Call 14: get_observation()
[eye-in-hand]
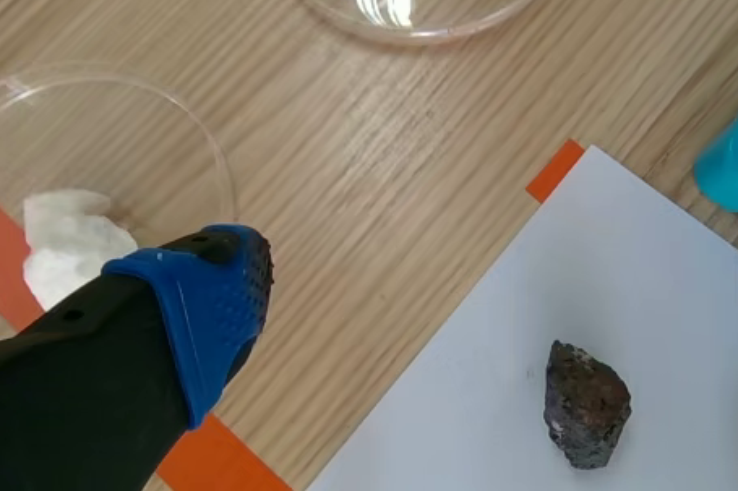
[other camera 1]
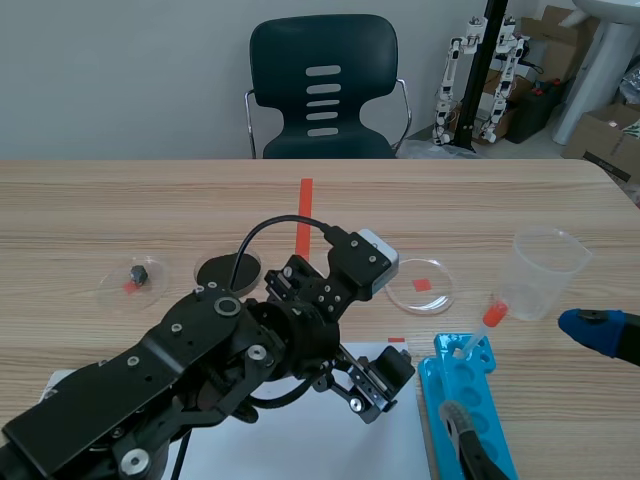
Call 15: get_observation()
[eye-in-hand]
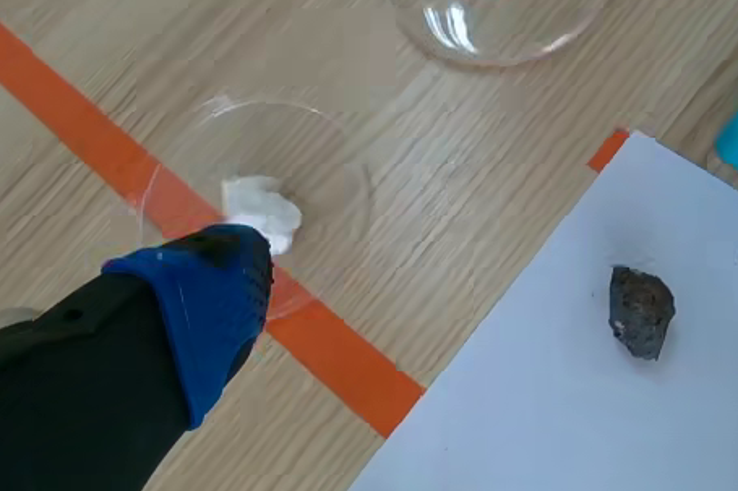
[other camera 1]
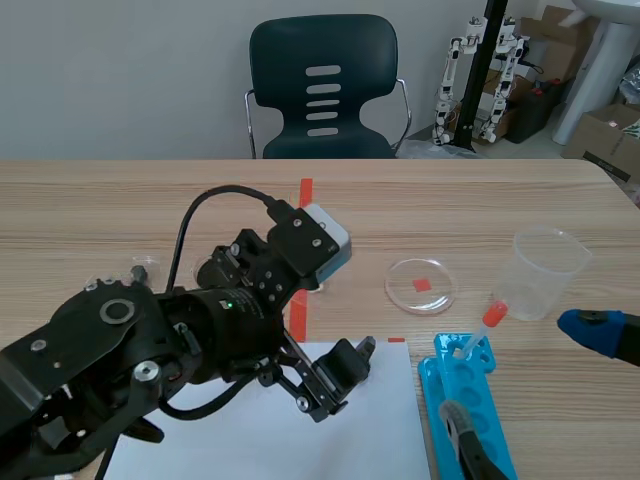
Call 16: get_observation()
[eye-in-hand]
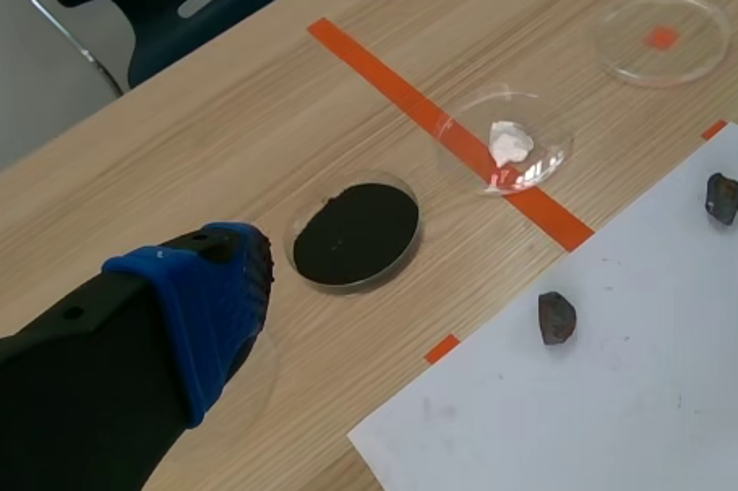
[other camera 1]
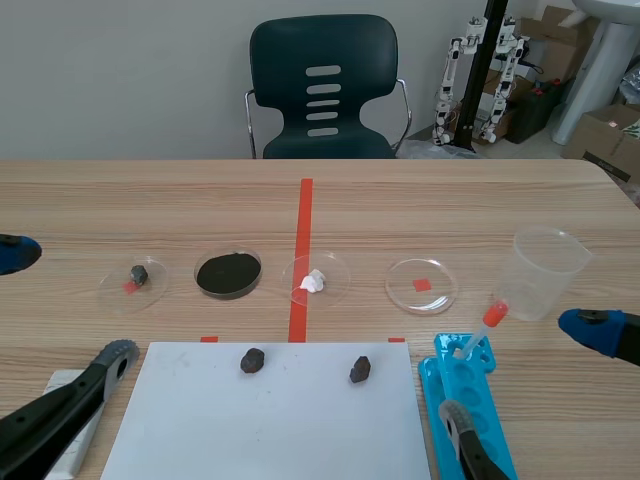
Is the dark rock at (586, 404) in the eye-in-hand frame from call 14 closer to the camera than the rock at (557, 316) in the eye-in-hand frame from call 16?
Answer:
Yes
